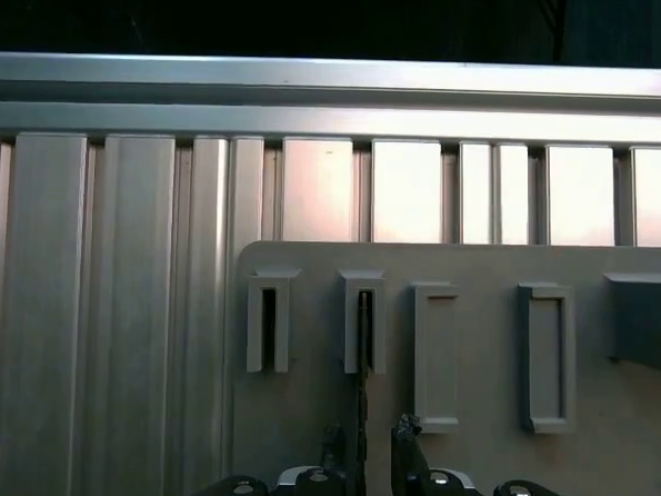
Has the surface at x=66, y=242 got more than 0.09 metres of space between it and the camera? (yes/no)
yes
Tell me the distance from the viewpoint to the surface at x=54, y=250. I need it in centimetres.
18.8
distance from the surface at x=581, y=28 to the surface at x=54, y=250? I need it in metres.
1.219
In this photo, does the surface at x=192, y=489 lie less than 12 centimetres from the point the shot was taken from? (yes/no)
no
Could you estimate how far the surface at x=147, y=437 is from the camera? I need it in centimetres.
18.7
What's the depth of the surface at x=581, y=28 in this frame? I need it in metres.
1.028
